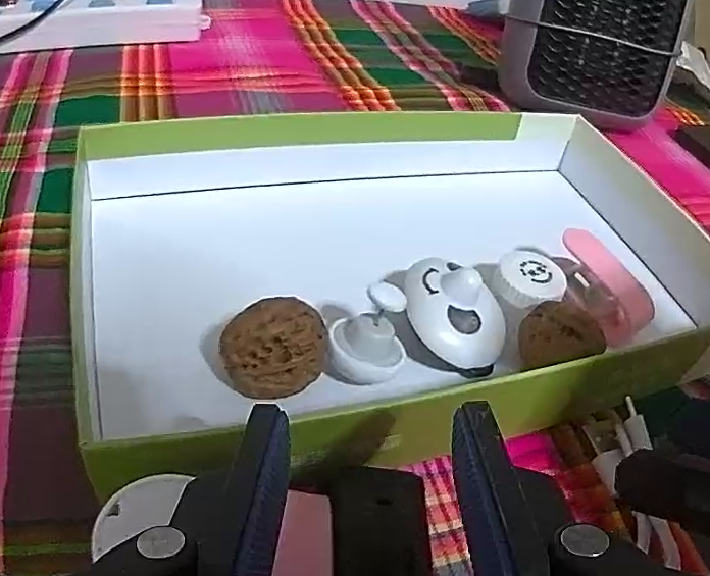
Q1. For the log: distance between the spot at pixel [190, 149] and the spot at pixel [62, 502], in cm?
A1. My estimate is 15.0cm.

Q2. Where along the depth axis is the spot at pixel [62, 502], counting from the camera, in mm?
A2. The spot at pixel [62, 502] sits about 151mm away.

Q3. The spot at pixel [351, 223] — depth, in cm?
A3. The spot at pixel [351, 223] sits about 26.2cm away.

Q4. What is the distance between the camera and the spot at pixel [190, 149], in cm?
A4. About 24.6cm.

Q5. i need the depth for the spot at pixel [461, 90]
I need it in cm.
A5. 39.4cm.

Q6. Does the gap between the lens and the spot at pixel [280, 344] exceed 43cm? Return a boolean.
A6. False

